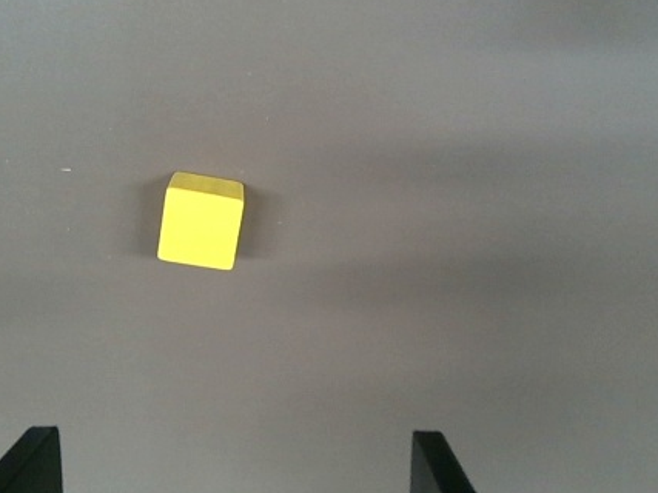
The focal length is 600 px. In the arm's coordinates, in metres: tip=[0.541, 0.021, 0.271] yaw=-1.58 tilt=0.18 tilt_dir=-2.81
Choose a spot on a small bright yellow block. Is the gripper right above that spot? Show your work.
Small bright yellow block: at (204, 207)
Spot straight below the gripper: (238, 224)
Error right in the image ~ -0.022 m
Error up in the image ~ 0.012 m
Image right, in the arm's axes = (cos(yaw), sin(yaw)) = (cos(-1.58), sin(-1.58)) = (-0.009, -1.000)
Image up, in the arm's axes = (-sin(yaw), cos(yaw)) = (1.000, -0.009)
Move = error right * image right + error up * image up = -0.022 * (-0.009, -1.000) + 0.012 * (1.000, -0.009) = (0.012, 0.022) m
New position = tip + move = (0.541, 0.021) + (0.012, 0.022) = (0.553, 0.043) m
Length of the move = sqrt(0.012**2 + 0.022**2) = 0.025 m
Lined up (within 0.02 m)? 0.025 >= 0.02, so no
